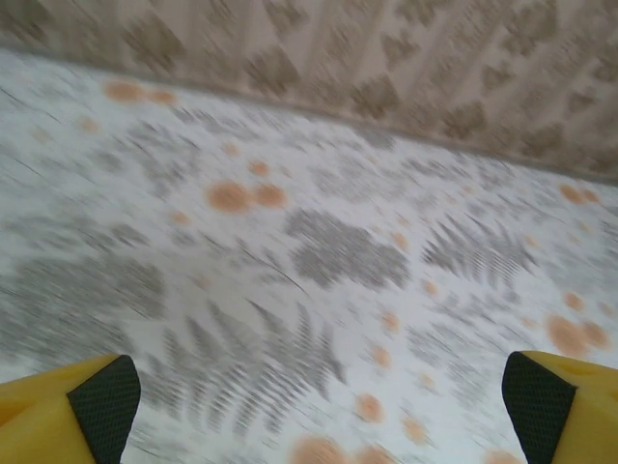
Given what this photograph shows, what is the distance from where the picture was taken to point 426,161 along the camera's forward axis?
495mm

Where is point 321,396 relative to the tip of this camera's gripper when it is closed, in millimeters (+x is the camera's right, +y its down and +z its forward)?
(5, 87, 183)

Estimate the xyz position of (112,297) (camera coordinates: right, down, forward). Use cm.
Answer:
(-14.8, 4.8, 27.8)

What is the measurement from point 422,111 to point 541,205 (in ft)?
0.681

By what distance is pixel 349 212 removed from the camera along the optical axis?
1.312ft

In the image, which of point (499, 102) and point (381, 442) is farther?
point (499, 102)

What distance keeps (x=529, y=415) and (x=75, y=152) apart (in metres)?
0.393

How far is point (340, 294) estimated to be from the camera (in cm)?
33.5

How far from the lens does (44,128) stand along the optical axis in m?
0.353

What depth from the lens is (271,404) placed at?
264 mm

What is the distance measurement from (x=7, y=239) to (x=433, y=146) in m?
0.482

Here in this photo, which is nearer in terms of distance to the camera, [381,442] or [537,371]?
[537,371]

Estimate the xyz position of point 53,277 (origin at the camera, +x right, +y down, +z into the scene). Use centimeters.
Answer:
(-19.0, 3.3, 27.4)

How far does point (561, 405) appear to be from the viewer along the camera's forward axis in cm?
7.2

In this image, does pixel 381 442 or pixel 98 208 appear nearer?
pixel 381 442

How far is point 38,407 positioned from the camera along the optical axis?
0.066m

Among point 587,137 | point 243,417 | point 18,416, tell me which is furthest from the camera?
point 587,137

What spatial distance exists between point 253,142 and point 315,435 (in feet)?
0.981

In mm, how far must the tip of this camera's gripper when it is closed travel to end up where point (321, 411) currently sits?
201

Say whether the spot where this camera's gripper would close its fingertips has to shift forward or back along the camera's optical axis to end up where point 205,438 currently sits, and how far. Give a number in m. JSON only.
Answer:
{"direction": "forward", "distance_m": 0.147}

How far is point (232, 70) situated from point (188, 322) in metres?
0.326

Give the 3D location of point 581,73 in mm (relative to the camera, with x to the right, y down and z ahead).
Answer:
(355, -209, 490)

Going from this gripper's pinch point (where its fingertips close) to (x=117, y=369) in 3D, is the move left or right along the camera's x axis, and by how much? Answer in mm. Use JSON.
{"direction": "left", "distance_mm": 46}

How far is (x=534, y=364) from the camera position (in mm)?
80

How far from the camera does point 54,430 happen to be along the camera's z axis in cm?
6.6

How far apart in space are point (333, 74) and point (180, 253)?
0.304 meters

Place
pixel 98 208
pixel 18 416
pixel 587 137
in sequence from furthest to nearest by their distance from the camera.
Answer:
pixel 587 137, pixel 98 208, pixel 18 416
